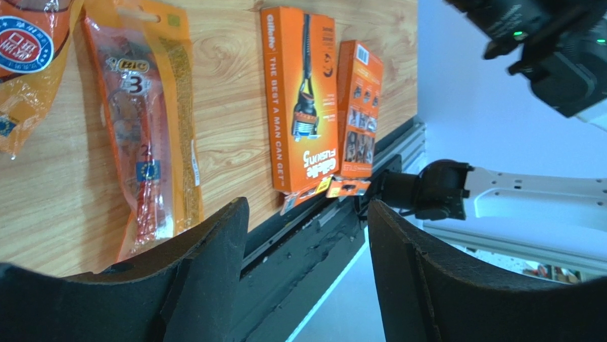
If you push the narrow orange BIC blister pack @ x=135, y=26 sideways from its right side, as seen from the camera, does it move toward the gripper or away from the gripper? away from the gripper
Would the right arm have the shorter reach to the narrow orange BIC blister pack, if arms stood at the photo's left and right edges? no
